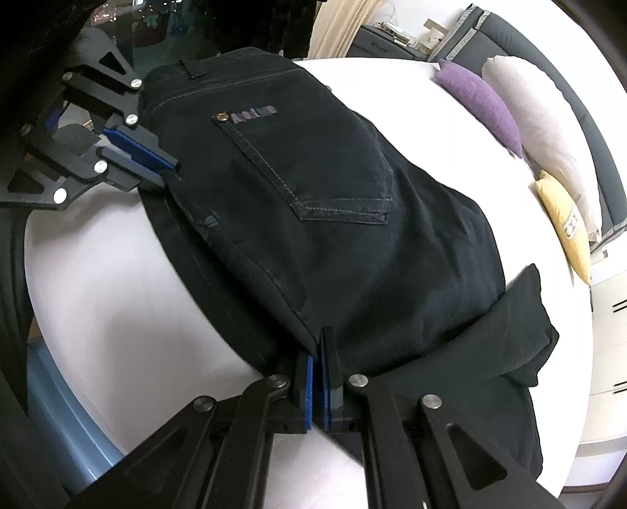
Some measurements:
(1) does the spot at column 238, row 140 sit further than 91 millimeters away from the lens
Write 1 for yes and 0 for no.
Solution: 1
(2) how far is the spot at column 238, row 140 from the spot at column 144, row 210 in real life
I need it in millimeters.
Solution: About 76 millimeters.
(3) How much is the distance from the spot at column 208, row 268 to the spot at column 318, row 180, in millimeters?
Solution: About 89 millimeters.
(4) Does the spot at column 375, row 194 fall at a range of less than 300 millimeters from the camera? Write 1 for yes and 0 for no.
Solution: 1
